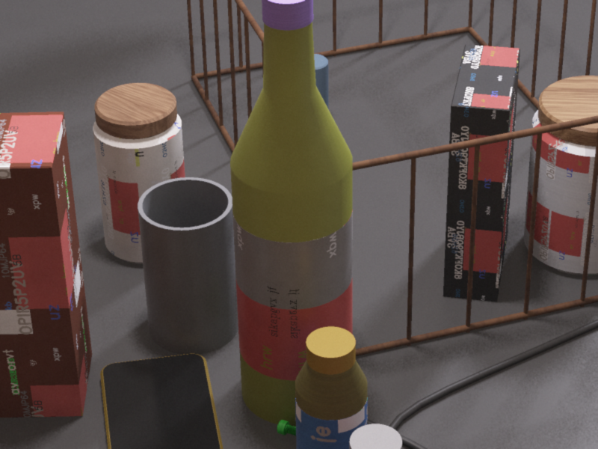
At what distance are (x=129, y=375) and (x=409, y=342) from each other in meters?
0.198

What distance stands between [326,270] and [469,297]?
0.540ft

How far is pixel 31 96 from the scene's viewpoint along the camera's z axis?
1.440m

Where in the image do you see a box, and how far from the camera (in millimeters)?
(472, 120), 1095 millimeters

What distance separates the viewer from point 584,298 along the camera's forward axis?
3.832ft

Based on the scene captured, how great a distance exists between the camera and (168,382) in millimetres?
1097

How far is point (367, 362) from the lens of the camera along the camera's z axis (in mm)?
1124

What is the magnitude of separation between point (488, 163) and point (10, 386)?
359mm

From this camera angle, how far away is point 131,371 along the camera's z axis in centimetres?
110.8

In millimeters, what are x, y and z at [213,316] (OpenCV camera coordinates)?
(-60, 64, 1121)

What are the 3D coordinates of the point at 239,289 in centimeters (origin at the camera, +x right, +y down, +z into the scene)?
(-3.8, 4.2, 103.5)

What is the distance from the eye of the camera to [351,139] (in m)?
1.369

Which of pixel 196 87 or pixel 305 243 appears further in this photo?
pixel 196 87

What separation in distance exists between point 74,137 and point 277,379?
41.5 centimetres

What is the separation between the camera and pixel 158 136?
3.822 ft

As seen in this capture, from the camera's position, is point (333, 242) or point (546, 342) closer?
point (333, 242)

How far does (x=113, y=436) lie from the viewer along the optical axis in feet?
3.456

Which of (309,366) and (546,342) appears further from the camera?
(546,342)
